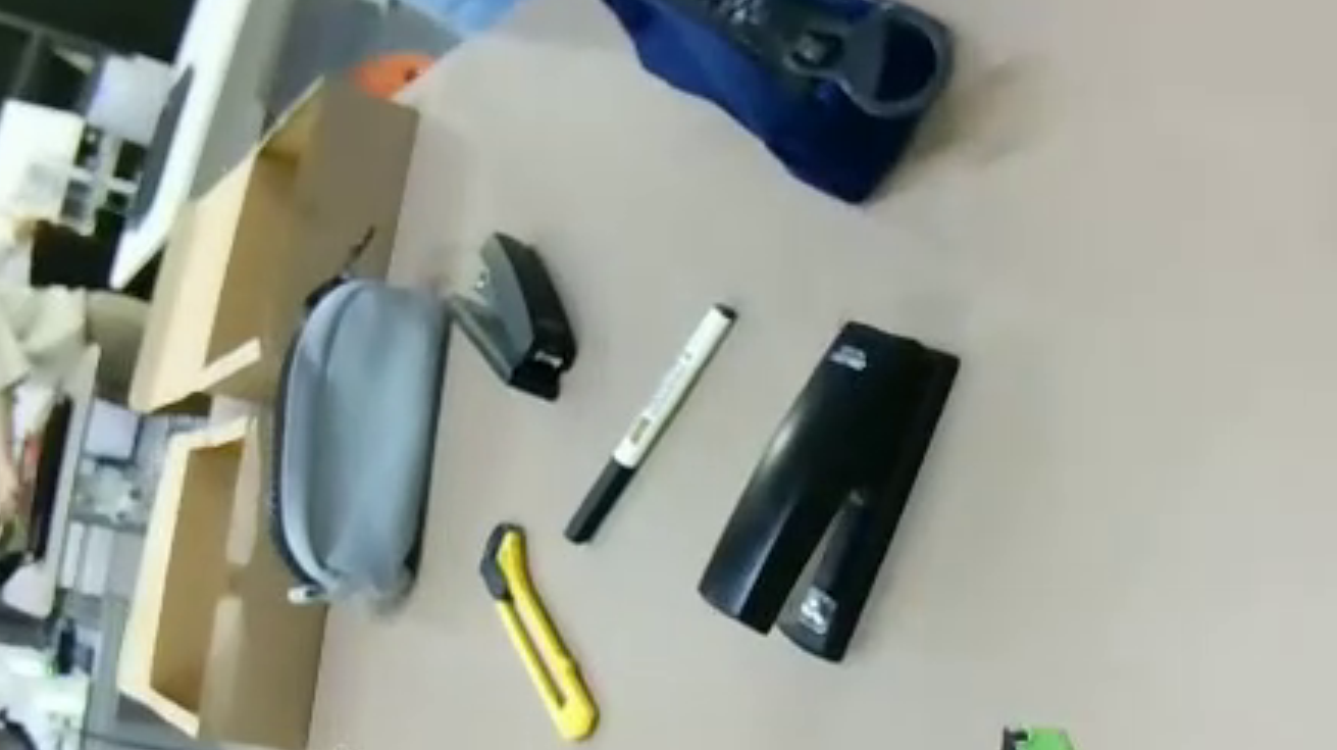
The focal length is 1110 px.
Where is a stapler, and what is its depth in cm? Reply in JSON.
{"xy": [512, 319], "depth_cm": 60.7}
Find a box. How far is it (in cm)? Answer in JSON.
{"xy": [344, 130], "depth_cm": 84.4}
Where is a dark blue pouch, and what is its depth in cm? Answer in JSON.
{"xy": [833, 68], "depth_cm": 37.2}
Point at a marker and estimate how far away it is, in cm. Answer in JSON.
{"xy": [717, 326], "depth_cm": 49.8}
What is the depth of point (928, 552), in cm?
38.2
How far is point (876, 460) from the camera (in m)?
0.390
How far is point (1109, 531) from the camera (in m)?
0.325
